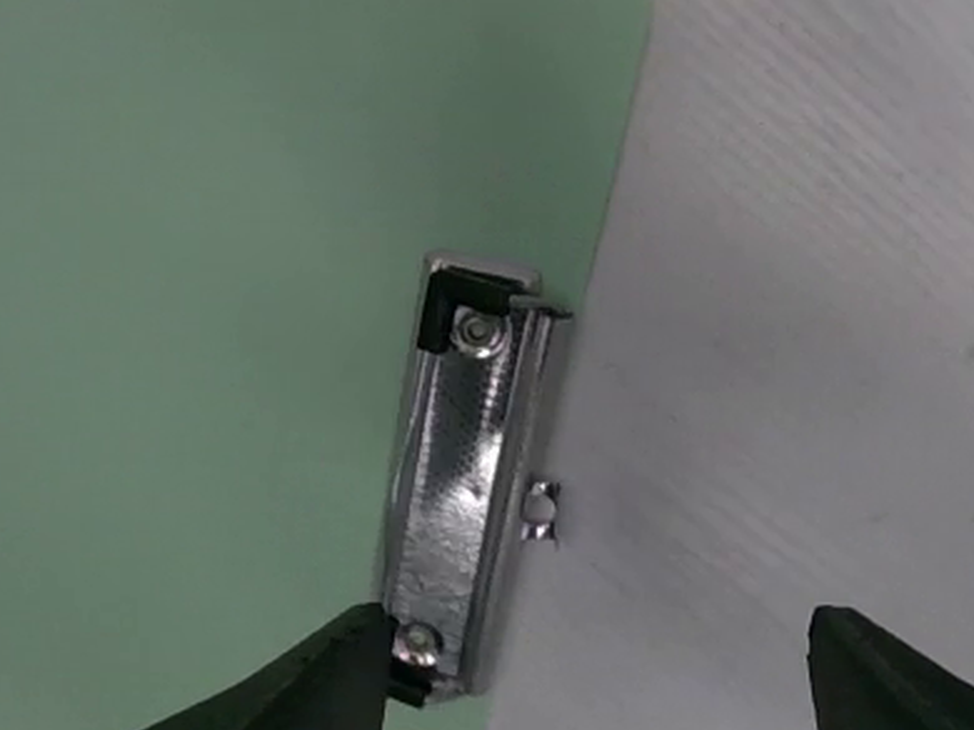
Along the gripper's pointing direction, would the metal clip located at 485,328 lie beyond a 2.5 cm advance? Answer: yes
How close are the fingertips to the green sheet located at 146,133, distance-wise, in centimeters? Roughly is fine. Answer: 12 cm
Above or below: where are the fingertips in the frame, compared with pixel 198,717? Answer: above
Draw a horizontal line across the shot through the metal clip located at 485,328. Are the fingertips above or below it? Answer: below
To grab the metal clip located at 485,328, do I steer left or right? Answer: left
